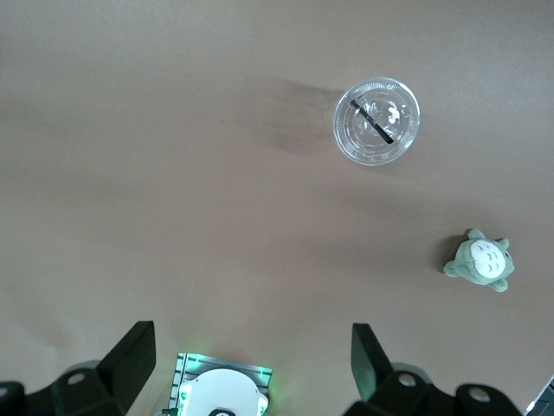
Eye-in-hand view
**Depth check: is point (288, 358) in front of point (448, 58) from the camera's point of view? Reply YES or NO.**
NO.

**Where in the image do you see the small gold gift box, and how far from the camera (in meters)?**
I don't see a small gold gift box.

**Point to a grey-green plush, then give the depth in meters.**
(480, 263), 0.532 m

